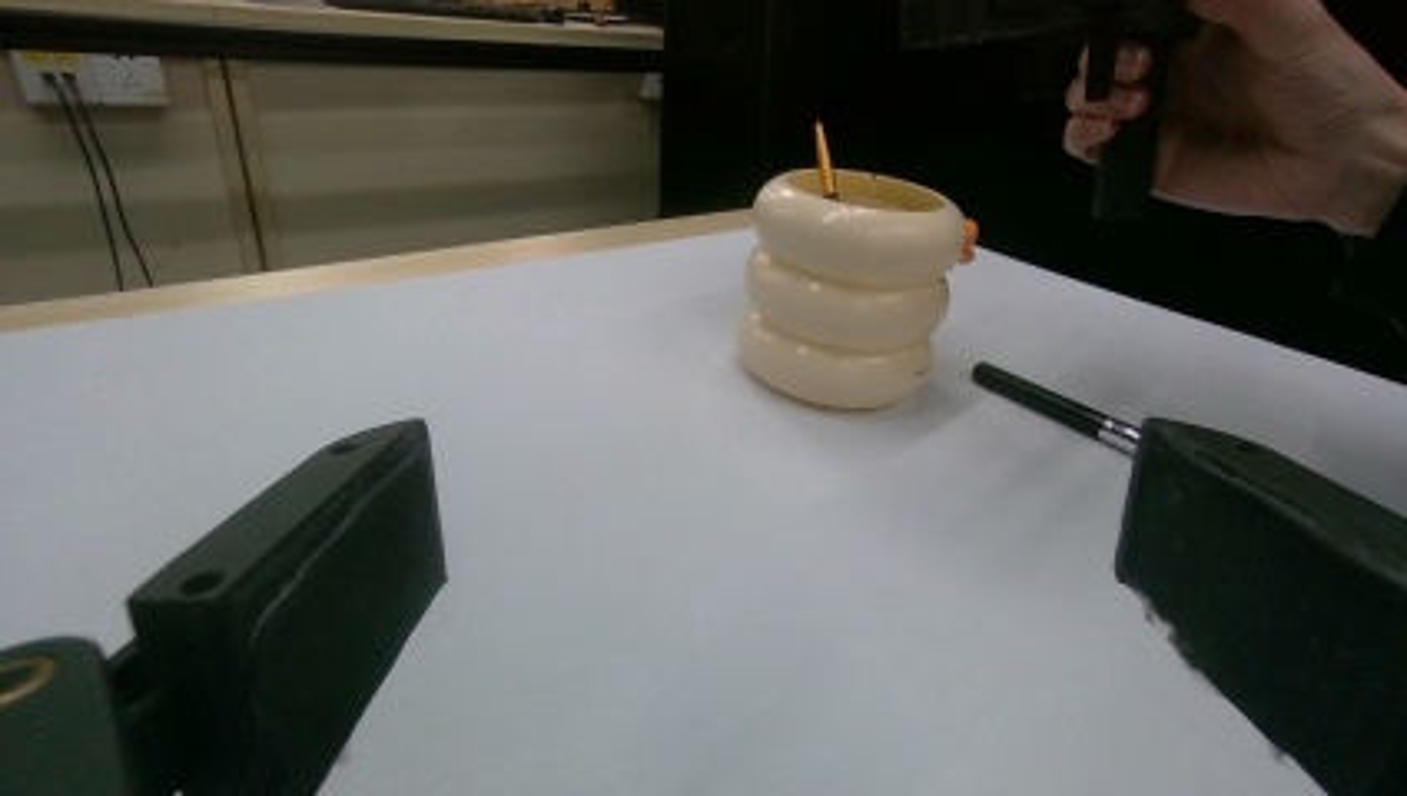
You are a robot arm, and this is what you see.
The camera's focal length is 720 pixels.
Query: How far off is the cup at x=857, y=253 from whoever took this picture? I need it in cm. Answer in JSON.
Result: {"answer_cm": 31.4}
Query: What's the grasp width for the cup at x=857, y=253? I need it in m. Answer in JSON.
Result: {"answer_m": 0.096}
